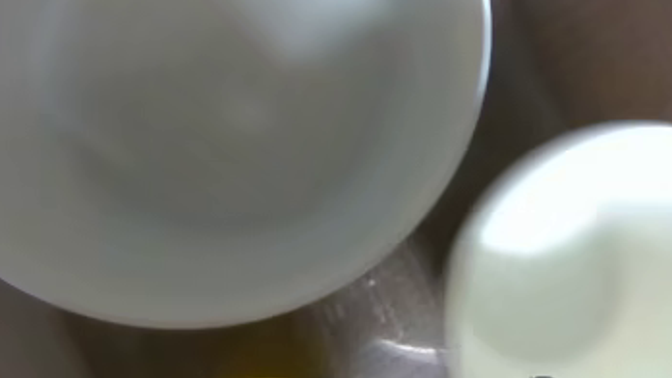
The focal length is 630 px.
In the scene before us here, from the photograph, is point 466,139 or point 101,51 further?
point 101,51

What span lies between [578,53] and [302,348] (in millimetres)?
125

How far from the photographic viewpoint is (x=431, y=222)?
190mm

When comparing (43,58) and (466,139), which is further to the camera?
(43,58)

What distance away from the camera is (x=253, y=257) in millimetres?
152

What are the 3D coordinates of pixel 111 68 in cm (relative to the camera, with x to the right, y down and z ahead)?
(-6.0, -3.3, 17.8)

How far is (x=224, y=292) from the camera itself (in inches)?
5.20

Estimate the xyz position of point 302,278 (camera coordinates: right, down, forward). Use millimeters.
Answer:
(-6, 18, 130)

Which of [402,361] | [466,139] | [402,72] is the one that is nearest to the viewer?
[466,139]

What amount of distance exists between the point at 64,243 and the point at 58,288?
0.049ft

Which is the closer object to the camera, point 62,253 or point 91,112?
point 62,253

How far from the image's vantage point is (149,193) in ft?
0.571

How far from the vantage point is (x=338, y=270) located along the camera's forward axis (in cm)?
12.7

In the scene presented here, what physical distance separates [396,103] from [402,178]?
28 millimetres

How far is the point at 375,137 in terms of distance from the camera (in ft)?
0.549

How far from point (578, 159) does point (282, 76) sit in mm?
92

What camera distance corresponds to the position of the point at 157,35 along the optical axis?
0.179m

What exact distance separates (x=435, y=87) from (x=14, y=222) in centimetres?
9.3

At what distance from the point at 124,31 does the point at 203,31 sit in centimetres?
2.1

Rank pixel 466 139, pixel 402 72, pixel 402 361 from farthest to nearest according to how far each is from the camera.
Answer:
pixel 402 361 > pixel 402 72 > pixel 466 139

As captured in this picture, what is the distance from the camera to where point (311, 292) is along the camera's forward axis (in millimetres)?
125

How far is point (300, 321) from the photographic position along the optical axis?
0.622 ft

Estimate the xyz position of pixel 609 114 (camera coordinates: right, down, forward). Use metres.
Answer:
(0.087, -0.024, 0.191)
